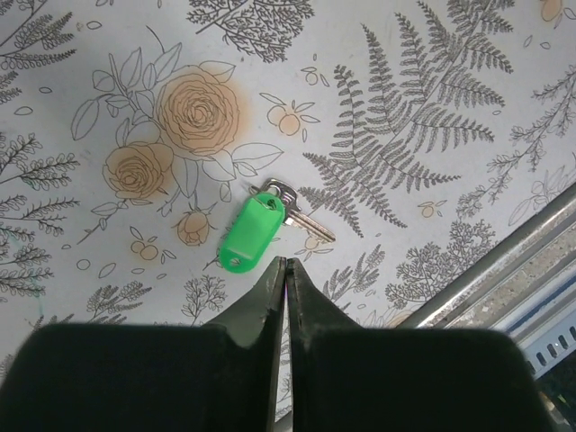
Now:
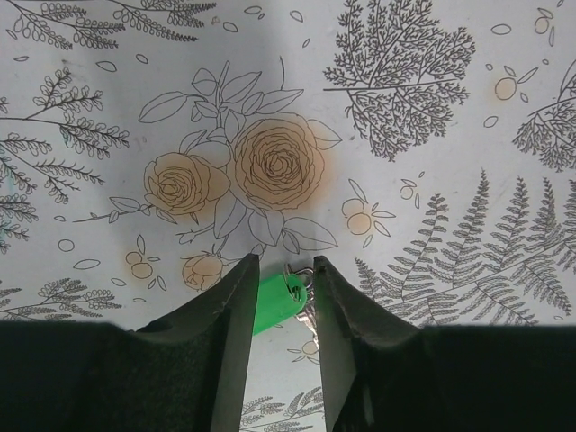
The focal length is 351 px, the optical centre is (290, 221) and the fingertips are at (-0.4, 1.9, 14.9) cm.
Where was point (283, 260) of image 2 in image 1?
[248, 186]
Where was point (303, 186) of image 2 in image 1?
[228, 120]
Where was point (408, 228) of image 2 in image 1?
[330, 106]
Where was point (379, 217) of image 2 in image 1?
[302, 110]
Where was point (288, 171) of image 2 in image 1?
[209, 114]
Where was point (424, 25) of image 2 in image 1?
out of view
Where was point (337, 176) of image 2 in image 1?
[250, 96]
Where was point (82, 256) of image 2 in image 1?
[100, 266]
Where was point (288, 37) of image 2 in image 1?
[143, 5]
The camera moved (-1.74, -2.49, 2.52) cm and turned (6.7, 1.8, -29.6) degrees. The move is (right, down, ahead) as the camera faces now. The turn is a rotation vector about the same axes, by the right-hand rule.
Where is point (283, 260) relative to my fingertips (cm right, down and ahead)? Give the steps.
Match in image 1: (248, 186)
Lens distortion: small
Corrected for the turn = (248, 186) rotated by (-6.7, -1.8, 29.6) degrees = (250, 206)
Shift in y = 206 − 260 = -54 px
Pixels from centre = 206 − 221 = -15 px
Depth = (focal length × move down − pixels from centre × move ahead) ÷ shift = (351 × (-2.49) − (-15) × 2.52) ÷ (-54) = (-873.99 − (-37.8)) ÷ (-54) = -836.19 ÷ (-54) = 15.5 cm
Right of the camera = (x − centre x) × depth ÷ focal length = (283 − 290) × 15.5 ÷ 351 = -0.3 cm
Down from the camera = (y − centre y) × depth ÷ focal length = (260 − 221) × 15.5 ÷ 351 = 1.7 cm
From the fingertips = (right, down, depth) − fingertips = (-0.3, 1.7, 15.5) − (-0.4, 1.9, 14.9) = (0.1, -0.2, 0.6) cm
Between the fingers? yes
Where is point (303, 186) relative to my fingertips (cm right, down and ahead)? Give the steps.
Match in image 1: (228, 120)
Lens distortion: small
Corrected for the turn = (228, 120) rotated by (-6.7, -1.8, 29.6) degrees = (265, 142)
Shift in y = 142 − 186 = -44 px
Pixels from centre = 142 − 221 = -79 px
Depth = (focal length × move down − pixels from centre × move ahead) ÷ shift = (351 × (-2.49) − (-79) × 2.52) ÷ (-44) = (-873.99 − (-199.08)) ÷ (-44) = -674.91 ÷ (-44) = 15.3 cm
Right of the camera = (x − centre x) × depth ÷ focal length = (303 − 290) × 15.3 ÷ 351 = 0.6 cm
Down from the camera = (y − centre y) × depth ÷ focal length = (186 − 221) × 15.3 ÷ 351 = -1.5 cm
From the fingertips = (right, down, depth) − fingertips = (0.6, -1.5, 15.3) − (-0.4, 1.9, 14.9) = (1.0, -3.4, 0.4) cm
Between the fingers? no
